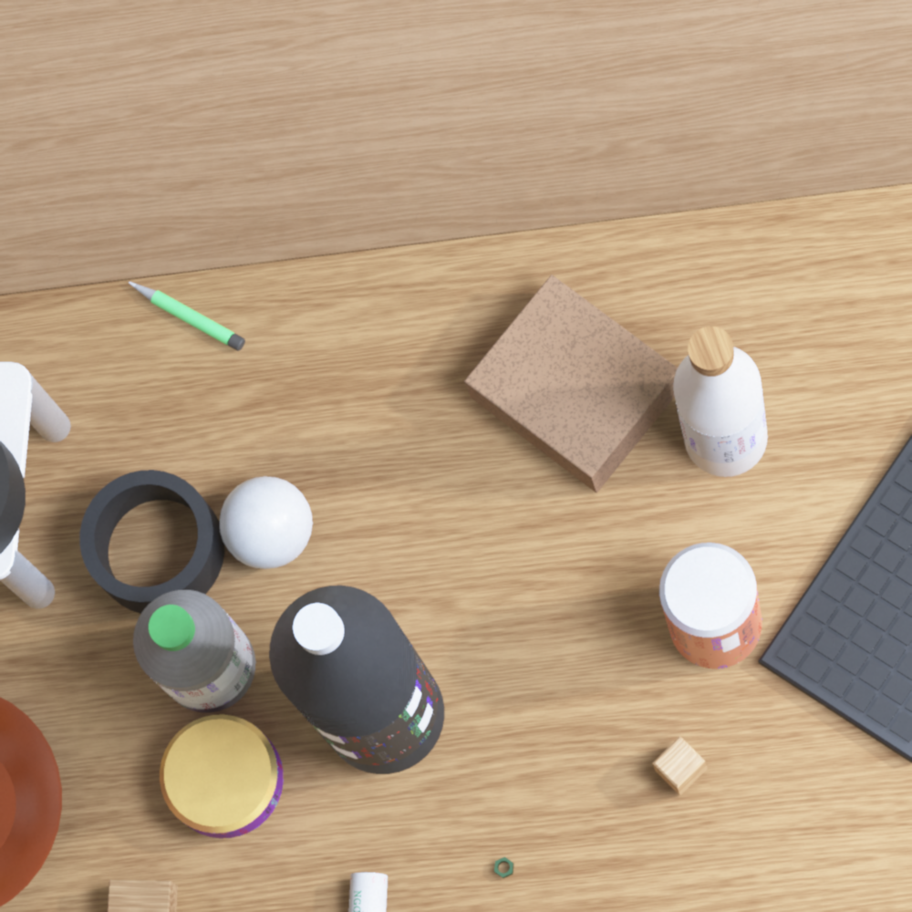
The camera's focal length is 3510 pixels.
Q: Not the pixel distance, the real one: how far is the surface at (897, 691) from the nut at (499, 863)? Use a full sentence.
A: The distance separating the surface at (897, 691) and the nut at (499, 863) is roughly 31 cm.
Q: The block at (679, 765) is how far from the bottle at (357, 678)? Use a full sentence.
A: The direct distance between the bottle at (357, 678) and the block at (679, 765) works out to 30 cm.
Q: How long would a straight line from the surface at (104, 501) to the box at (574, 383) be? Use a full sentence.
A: Measured in 3D, the distance from the surface at (104, 501) to the box at (574, 383) is 35 cm.
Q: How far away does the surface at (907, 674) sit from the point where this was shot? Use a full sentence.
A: Measured from the camera, the surface at (907, 674) is 247 cm away.
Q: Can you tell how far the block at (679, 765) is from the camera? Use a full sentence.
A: The block at (679, 765) lies at roughly 245 cm from the camera.
